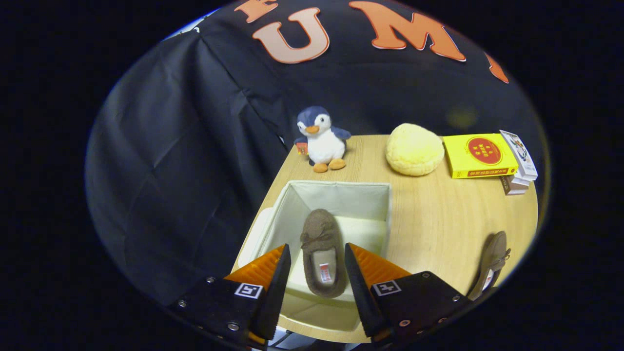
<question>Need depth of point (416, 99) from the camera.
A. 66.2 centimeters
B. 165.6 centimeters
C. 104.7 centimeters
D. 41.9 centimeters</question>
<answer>D</answer>
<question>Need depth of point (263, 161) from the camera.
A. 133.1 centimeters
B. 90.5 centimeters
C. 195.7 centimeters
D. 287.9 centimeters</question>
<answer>B</answer>
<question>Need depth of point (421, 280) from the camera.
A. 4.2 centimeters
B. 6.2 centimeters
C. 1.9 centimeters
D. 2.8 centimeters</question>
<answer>B</answer>
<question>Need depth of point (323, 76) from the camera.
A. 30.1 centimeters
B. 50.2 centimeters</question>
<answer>B</answer>
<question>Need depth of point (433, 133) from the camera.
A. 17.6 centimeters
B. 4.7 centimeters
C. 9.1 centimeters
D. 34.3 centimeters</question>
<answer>D</answer>
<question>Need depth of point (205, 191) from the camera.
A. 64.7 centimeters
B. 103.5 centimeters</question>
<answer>A</answer>
